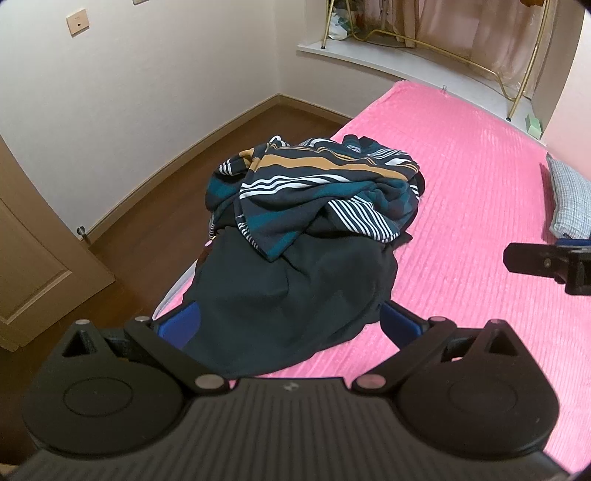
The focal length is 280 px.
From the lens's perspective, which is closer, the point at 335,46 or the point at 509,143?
the point at 509,143

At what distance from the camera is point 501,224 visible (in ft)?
1.920

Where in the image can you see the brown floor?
(140, 207)

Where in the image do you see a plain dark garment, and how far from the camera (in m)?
(288, 300), 0.451 m

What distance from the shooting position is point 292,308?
45.1 cm

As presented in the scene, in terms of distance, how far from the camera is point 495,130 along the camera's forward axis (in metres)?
0.818

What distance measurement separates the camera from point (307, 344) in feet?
1.462

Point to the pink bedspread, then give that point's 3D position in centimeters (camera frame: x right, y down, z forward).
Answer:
[480, 207], at (49.1, -10.6, 61.5)

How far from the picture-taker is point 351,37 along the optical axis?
4.764 feet

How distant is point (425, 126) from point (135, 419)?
0.994 metres

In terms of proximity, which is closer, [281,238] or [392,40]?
[281,238]

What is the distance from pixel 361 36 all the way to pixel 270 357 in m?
1.929

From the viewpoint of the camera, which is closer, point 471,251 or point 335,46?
point 471,251

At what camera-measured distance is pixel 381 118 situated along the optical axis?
820 mm

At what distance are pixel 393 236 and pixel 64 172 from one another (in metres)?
1.591

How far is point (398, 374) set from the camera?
0.217 feet

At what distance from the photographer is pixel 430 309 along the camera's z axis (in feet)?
1.611

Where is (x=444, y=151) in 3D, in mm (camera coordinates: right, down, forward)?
(459, -297, 732)

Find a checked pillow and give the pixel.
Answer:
(569, 200)

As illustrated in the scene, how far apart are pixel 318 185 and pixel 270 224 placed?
10.2 centimetres

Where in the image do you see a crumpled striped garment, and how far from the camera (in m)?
(318, 192), 0.442 m

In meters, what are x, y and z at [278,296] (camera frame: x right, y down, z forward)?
(-0.029, 0.080, 0.447)
